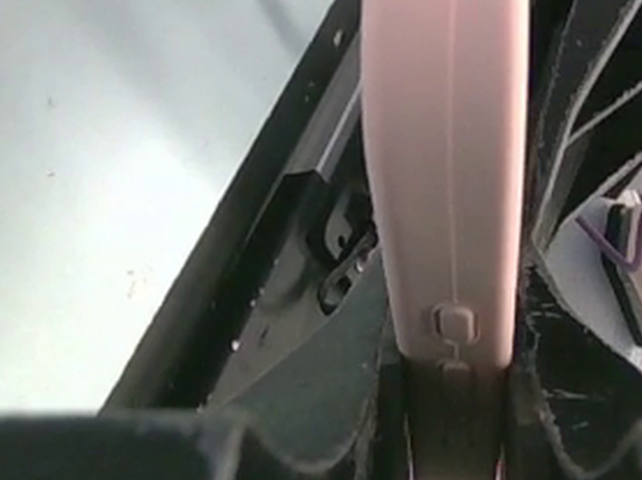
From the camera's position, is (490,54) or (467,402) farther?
(467,402)

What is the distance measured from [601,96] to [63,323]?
0.649 ft

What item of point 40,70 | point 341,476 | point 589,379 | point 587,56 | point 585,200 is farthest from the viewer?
point 40,70

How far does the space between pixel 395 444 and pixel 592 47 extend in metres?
0.127

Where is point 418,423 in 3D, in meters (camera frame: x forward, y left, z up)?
(0.102, -0.011, -0.020)

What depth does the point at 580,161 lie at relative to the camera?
22.8 centimetres

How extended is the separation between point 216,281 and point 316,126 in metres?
0.106

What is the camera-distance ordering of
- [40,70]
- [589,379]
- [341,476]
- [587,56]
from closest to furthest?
[341,476], [589,379], [587,56], [40,70]

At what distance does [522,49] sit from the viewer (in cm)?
6.6

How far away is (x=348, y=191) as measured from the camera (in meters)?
0.460

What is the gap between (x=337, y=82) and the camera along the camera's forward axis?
47.7 cm

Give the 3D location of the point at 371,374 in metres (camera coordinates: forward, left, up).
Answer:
(0.090, -0.005, -0.013)

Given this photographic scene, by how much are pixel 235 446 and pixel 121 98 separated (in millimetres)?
320

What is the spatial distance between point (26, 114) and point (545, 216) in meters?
0.183

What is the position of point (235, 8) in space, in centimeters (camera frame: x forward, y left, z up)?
(40.5, 3.8, 10.3)

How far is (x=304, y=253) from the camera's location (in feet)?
1.428

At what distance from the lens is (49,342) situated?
1.051 ft

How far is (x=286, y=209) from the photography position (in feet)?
1.425

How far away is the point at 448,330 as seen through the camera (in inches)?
3.44

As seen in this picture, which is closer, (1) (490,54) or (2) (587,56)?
(1) (490,54)

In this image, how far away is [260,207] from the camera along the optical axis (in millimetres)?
424
